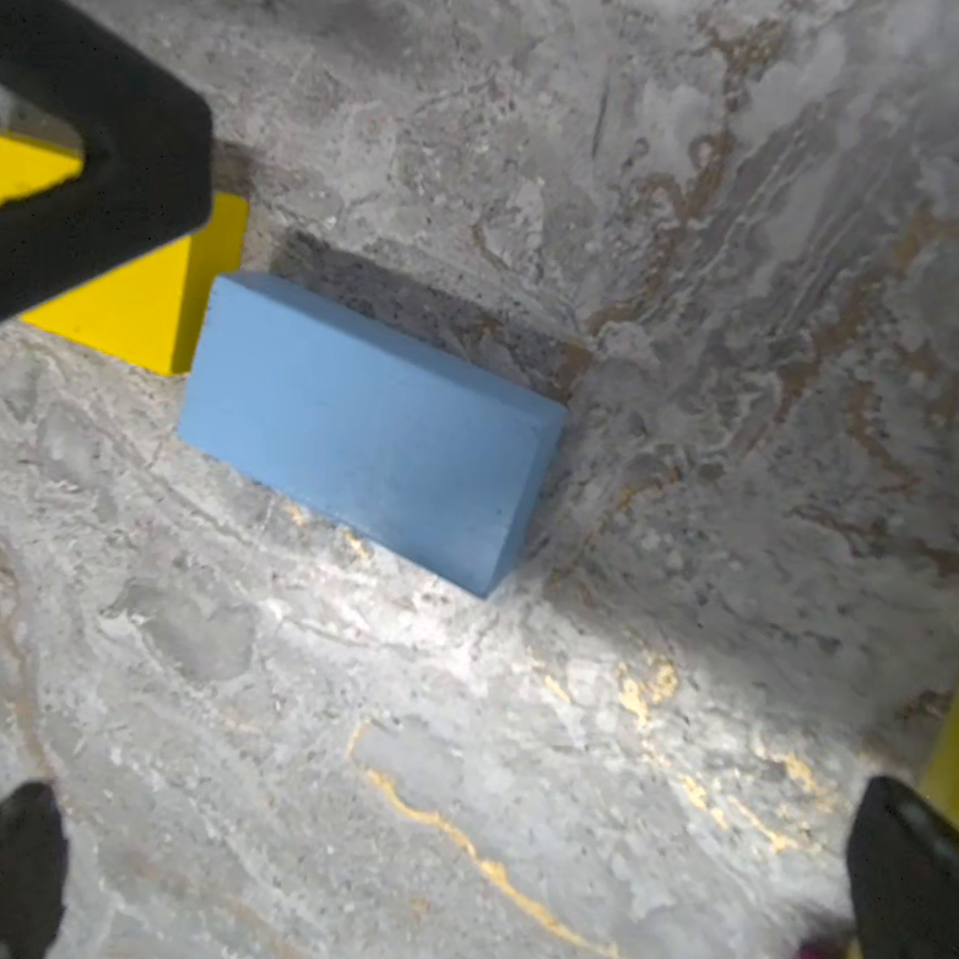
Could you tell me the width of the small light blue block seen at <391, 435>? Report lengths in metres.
0.029 m.
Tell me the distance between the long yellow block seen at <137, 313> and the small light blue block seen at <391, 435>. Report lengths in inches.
1.9 in.
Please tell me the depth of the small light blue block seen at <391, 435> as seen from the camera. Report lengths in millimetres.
127 mm.
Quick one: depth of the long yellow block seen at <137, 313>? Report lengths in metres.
0.138 m.
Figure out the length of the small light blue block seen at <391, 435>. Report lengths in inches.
2.4 in.
